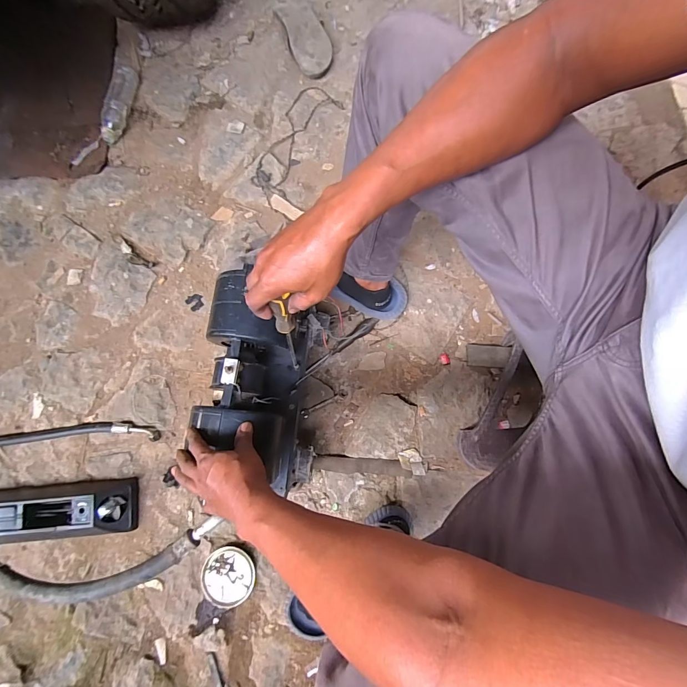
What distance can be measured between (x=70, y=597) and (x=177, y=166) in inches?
35.16

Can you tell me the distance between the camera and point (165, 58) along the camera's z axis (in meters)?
0.95

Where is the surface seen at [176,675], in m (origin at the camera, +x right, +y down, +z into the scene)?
(-0.322, 0.639, 0.686)

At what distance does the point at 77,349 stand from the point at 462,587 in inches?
35.55

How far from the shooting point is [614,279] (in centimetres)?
36.5

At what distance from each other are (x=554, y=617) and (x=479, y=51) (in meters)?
0.39

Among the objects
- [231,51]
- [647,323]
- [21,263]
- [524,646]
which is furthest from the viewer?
[231,51]

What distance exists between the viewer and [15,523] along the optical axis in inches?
26.76

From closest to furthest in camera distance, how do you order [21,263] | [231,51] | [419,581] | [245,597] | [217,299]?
[419,581] < [217,299] < [245,597] < [21,263] < [231,51]

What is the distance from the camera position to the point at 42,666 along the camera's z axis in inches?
26.73

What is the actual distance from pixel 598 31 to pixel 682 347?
0.23m

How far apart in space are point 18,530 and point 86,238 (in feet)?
2.08

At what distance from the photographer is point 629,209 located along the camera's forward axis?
35.9 cm

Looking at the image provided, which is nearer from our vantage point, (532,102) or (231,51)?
(532,102)

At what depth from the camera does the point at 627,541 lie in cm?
26.8

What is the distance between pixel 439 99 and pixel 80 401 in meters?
0.88

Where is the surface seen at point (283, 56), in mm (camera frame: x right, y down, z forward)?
(-158, -762, 944)

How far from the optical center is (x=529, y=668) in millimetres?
168

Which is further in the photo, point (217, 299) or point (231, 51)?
point (231, 51)

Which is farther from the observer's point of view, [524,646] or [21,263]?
[21,263]

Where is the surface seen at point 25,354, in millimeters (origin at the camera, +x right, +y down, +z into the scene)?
(-719, 26, 805)

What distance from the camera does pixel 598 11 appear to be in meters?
0.25

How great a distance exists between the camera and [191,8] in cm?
79.6
